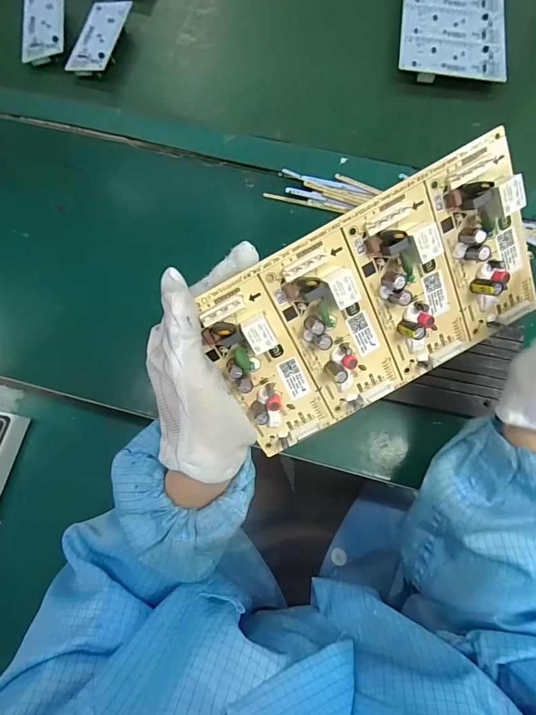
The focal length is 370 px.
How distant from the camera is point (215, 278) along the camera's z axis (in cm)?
22.3

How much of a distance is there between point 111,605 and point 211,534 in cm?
8.2

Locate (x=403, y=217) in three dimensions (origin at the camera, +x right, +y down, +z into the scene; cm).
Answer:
(8.1, -8.3, 22.2)

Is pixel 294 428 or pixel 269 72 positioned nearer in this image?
pixel 294 428

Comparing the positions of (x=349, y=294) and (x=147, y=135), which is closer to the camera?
(x=349, y=294)

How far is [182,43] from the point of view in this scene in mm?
501

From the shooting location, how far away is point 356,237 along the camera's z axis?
225 mm

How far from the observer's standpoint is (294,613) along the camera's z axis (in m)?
0.309

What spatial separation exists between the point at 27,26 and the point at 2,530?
61.0 centimetres

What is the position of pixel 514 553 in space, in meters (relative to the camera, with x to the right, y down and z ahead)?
(0.169, 0.134, 0.247)

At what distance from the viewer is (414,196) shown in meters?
0.222

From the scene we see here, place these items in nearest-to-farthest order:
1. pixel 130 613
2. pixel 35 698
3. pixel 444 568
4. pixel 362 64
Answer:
pixel 35 698 < pixel 130 613 < pixel 444 568 < pixel 362 64

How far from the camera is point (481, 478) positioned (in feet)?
0.855

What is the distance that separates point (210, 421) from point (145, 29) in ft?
1.876

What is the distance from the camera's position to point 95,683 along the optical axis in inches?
7.53

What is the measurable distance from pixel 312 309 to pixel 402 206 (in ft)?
0.260

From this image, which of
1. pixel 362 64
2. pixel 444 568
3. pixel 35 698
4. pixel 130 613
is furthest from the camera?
pixel 362 64

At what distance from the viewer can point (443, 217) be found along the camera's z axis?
0.230 meters

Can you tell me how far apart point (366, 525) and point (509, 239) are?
371 mm

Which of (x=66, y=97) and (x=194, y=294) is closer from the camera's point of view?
(x=194, y=294)

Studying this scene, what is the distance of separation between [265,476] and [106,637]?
386mm

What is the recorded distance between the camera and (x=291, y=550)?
1.709ft

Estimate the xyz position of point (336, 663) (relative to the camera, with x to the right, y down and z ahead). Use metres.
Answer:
(0.040, 0.178, 0.210)
